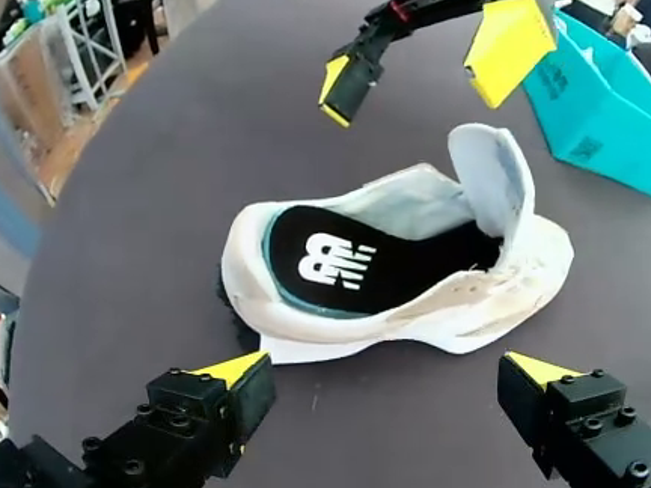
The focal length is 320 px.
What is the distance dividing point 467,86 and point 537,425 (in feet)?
1.569

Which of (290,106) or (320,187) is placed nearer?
(320,187)

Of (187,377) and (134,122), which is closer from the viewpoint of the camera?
(187,377)

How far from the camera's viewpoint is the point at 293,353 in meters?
0.222

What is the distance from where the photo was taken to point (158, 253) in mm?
264

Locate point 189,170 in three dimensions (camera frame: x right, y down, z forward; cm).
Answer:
(-14.6, -7.4, 30.6)

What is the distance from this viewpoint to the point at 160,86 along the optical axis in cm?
37.5

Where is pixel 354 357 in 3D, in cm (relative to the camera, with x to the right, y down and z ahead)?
(2.0, 8.7, 23.2)

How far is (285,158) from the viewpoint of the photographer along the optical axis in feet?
1.038

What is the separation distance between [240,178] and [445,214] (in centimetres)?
19.9

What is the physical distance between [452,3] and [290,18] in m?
0.457

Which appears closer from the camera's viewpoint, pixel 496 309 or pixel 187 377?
pixel 187 377

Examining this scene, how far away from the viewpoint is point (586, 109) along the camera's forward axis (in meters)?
0.275

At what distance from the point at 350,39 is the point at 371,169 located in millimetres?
290

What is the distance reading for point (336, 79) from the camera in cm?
15.5

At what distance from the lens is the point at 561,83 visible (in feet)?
1.065

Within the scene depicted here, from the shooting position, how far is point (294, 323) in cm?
16.1

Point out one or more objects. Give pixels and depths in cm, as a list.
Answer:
- dark insole (366, 261): 19.3 cm
- tongue (495, 170): 14.2 cm
